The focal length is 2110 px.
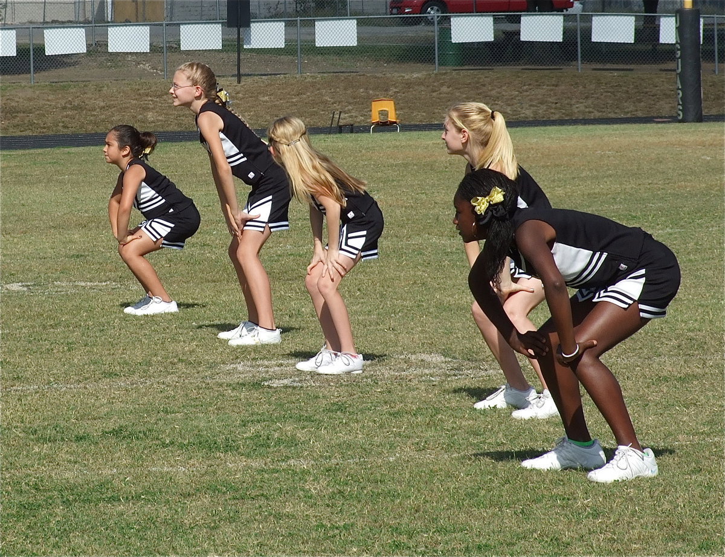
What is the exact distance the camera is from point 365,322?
16.9 meters

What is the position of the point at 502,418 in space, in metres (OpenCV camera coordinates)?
(0.76, 0.76, 11.46)

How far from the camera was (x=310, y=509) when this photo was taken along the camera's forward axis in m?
8.75

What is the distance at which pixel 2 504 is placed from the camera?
8969 millimetres

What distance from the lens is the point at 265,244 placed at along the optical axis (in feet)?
85.1

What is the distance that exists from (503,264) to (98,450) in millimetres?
2664

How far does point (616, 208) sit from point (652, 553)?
21295 mm

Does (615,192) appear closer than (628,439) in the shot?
No

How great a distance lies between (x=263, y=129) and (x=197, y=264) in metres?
39.9

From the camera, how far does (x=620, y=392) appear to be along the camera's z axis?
8.99 m

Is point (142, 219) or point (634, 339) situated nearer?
point (634, 339)

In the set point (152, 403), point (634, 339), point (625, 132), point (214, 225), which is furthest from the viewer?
point (625, 132)

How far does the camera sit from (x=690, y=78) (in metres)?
59.0

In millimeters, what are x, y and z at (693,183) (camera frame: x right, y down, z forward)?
(5293, -1520, 33625)

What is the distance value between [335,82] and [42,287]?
2129 inches

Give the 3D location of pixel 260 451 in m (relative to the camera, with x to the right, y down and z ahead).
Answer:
(-0.50, 0.85, 10.37)

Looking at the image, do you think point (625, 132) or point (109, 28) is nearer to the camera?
point (625, 132)

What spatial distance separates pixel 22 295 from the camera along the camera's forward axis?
64.2 feet

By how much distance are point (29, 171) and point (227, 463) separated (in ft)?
107

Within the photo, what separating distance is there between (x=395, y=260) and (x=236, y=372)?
8.98m

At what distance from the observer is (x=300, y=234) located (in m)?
26.9

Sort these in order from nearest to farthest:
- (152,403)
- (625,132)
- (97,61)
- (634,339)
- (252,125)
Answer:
(152,403), (634,339), (625,132), (252,125), (97,61)

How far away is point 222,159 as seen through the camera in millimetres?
15391
